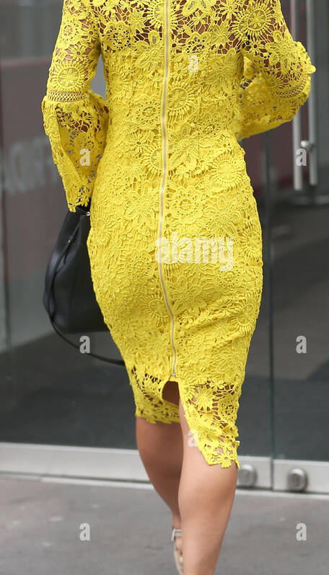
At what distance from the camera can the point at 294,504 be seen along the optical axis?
477 cm

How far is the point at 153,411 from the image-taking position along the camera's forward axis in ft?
12.1

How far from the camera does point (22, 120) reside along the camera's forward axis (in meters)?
5.15

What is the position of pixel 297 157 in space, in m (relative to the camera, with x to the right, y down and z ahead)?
(0.45, -0.44, 4.72)

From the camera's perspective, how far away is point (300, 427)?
4.89 metres

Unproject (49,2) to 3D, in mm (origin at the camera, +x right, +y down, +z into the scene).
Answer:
(-411, -1020, 4997)

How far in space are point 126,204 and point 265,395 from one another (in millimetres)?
1641

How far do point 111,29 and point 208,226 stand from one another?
0.53 meters

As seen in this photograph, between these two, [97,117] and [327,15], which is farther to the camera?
[327,15]

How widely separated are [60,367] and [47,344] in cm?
11

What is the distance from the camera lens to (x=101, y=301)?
357cm

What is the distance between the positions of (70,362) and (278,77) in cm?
199

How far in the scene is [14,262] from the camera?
5.27 meters

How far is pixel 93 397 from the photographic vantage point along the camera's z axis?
16.9 ft

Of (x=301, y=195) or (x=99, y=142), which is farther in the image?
(x=301, y=195)

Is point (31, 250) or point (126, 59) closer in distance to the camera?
point (126, 59)

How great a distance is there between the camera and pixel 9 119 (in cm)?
516

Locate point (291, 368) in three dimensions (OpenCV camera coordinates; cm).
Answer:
(44, 28, 486)

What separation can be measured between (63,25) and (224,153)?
500 mm

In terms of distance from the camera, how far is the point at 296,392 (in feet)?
16.0

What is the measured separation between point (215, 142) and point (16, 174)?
190cm
